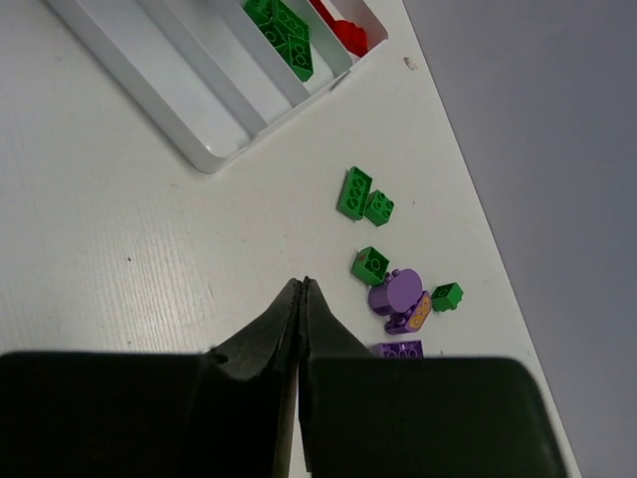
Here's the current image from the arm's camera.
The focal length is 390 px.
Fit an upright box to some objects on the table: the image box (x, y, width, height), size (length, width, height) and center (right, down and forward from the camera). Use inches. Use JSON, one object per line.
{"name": "purple toy block", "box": [385, 291, 46, 44], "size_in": [2.4, 1.0, 1.2], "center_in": [4.2, 3.6, 18.1]}
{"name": "purple toy block", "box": [368, 269, 55, 47], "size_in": [2.4, 1.7, 1.2], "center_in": [3.5, 2.4, 18.0]}

